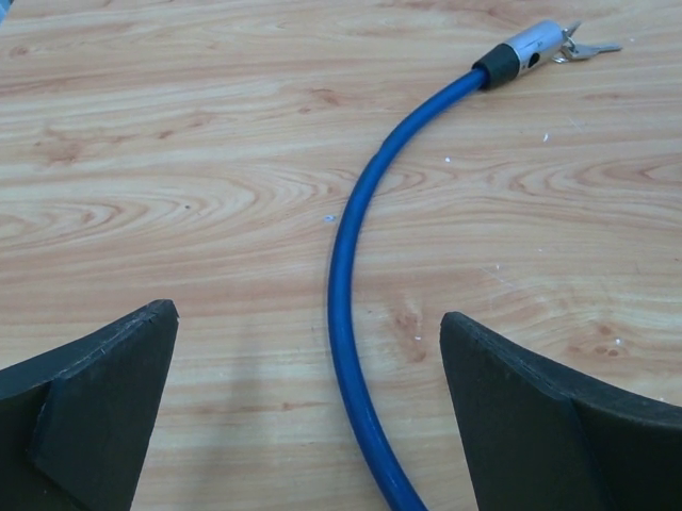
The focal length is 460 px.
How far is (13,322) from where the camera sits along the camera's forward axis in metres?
0.234

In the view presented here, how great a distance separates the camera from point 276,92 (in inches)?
12.88

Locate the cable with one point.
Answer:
[346,319]

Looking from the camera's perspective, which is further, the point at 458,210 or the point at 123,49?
the point at 123,49

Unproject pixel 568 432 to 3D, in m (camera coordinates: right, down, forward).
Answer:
(0.038, 0.030, 0.079)

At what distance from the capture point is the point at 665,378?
0.695 feet

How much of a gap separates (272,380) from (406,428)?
0.211 ft

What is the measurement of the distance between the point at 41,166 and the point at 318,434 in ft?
0.835

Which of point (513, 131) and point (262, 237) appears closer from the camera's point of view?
point (262, 237)

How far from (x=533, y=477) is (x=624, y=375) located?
0.502 ft

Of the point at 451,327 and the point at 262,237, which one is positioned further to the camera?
the point at 262,237

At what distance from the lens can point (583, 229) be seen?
256 millimetres

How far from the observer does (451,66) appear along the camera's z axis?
1.101 feet

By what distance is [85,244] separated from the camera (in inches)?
10.24

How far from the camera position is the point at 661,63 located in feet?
1.081

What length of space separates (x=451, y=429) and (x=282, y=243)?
5.03 inches

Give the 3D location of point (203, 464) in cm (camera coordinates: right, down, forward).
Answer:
(-6.0, 9.1, 19.5)

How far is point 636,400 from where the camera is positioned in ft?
0.274
